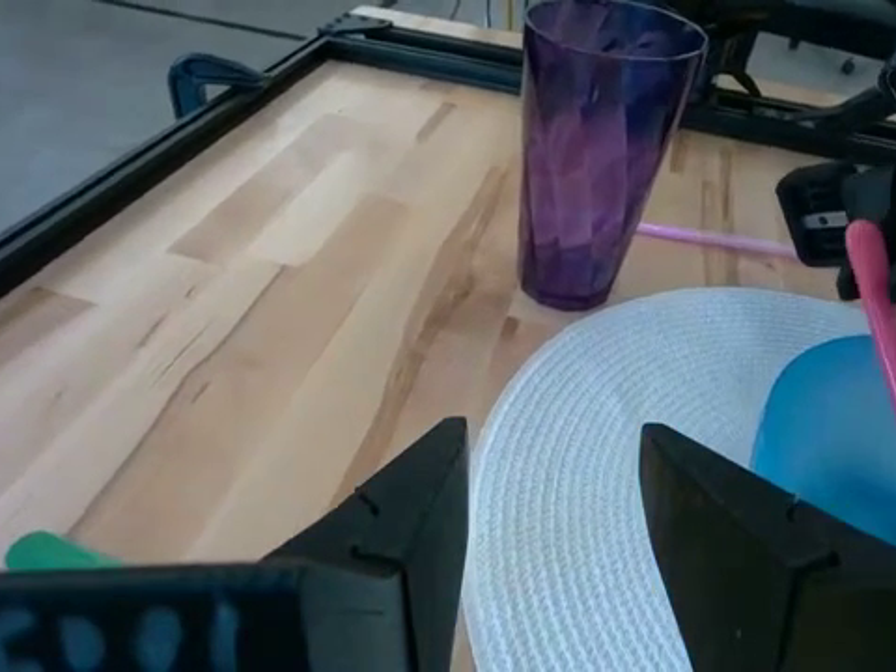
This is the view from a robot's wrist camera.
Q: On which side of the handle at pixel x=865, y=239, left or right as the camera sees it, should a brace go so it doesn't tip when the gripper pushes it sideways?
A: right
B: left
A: A
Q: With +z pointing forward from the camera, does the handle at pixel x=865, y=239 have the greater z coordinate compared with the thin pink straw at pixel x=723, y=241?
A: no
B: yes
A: A
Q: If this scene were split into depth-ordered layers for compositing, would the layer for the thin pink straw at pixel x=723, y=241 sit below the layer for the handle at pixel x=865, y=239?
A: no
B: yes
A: B
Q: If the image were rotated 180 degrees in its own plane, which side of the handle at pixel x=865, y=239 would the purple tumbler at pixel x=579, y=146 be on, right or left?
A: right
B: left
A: A
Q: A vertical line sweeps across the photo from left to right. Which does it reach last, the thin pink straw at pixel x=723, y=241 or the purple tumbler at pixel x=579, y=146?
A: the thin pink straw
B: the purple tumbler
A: A
